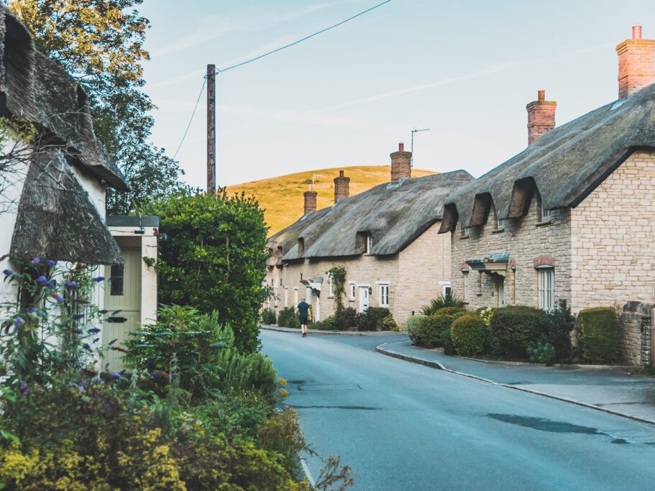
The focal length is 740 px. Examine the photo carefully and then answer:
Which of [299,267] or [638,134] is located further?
[299,267]

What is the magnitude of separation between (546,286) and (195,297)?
13.1 meters

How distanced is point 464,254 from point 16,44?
23.0 meters

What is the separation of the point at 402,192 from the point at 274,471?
131 feet

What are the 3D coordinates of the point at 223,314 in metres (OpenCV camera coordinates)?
(-1.99, 1.32, 14.08)

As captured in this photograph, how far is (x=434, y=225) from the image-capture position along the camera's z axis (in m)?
38.1

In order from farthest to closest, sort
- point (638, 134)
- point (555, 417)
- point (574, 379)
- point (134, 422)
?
point (638, 134) > point (574, 379) > point (555, 417) > point (134, 422)

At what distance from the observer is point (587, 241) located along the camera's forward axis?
21.0 meters

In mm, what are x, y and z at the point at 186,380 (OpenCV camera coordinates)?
(-1796, 1723, 9396)

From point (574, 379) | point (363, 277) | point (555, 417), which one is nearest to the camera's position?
point (555, 417)

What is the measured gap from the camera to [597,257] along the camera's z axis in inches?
828

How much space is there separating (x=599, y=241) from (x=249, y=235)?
11.4 metres

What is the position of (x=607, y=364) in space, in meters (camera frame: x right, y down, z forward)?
(7.50, 3.19, 19.90)

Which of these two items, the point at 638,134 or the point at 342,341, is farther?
the point at 342,341

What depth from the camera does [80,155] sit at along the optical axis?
41.9 feet

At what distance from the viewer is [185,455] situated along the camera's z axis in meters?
5.11

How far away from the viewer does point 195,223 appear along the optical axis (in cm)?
1389

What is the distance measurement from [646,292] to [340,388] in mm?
10194

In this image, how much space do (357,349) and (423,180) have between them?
20180 millimetres

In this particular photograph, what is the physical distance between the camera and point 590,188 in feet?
68.3

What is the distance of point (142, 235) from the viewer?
44.8 ft

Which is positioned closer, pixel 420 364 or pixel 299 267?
pixel 420 364

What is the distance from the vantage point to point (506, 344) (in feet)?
72.1
